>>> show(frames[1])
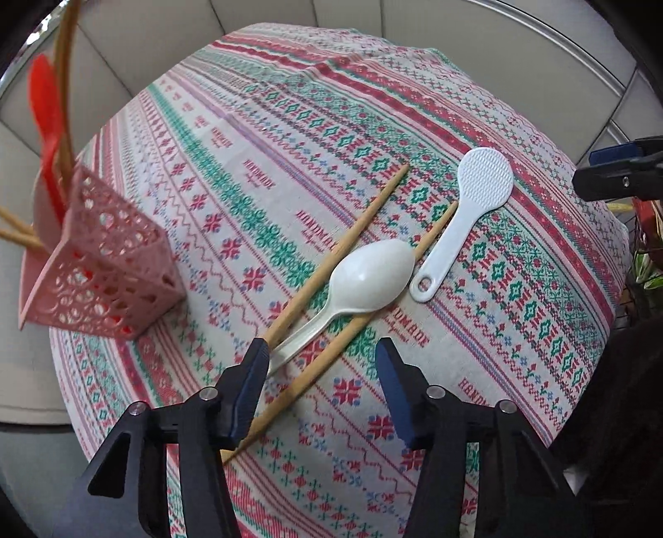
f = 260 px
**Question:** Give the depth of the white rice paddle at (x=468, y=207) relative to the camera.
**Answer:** The white rice paddle at (x=468, y=207) sits about 14.4 centimetres away.

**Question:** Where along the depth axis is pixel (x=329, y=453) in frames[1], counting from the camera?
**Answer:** 11.8 centimetres from the camera.

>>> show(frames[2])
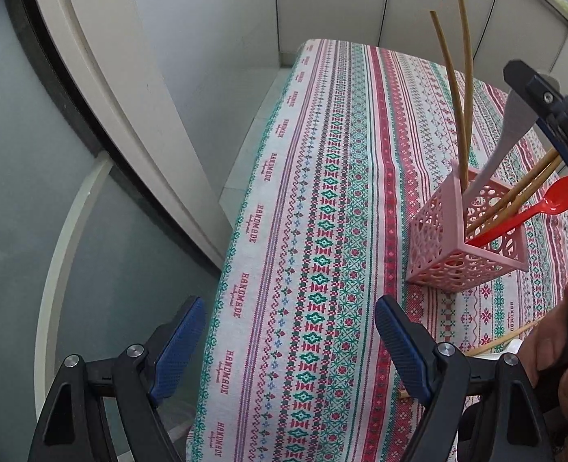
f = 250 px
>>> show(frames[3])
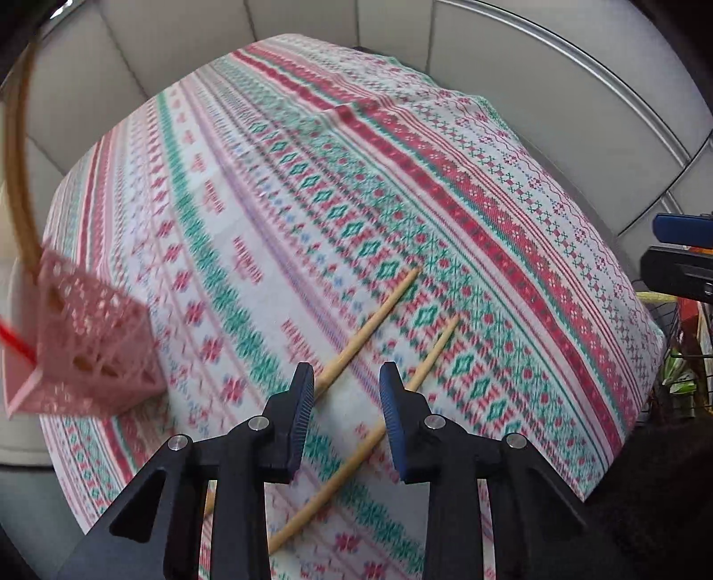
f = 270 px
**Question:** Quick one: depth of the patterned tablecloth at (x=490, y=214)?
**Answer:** About 17.4 centimetres.

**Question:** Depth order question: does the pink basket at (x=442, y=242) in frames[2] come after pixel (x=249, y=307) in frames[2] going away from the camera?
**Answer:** no

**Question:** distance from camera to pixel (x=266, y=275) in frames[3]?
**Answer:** Maybe 16.7 centimetres.

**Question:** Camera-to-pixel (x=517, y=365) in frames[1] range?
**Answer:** 11.7 centimetres or so.

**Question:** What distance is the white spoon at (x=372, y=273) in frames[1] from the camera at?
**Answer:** 13.1 centimetres.

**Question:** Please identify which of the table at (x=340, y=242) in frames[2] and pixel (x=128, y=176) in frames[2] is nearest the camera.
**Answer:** Pretty sure it's pixel (x=128, y=176) in frames[2].

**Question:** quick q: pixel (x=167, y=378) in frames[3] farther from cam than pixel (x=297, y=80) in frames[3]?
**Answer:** no

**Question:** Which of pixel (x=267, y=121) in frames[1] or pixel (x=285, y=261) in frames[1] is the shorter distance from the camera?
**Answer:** Closer: pixel (x=285, y=261) in frames[1]

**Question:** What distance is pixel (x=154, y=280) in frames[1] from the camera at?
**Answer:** Its depth is about 12.6 centimetres.

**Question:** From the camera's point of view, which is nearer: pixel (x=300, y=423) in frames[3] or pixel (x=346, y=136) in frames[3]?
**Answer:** That would be pixel (x=300, y=423) in frames[3].

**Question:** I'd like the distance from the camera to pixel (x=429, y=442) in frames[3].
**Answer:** It's about 6.9 centimetres away.

